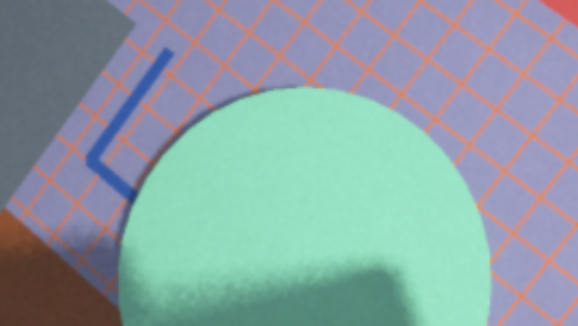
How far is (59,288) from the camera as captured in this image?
181mm

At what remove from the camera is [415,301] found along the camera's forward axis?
0.146 meters

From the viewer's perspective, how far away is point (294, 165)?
0.160 m

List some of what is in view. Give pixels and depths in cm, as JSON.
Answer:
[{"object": "coaster", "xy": [311, 273], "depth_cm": 15.5}]

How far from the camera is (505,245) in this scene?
145mm

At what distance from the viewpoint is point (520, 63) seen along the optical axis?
0.491 feet

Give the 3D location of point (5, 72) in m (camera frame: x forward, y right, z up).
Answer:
(0.195, -0.073, 0.023)

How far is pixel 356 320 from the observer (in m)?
0.149

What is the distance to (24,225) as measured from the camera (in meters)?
0.187

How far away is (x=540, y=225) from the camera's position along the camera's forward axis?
5.61 inches
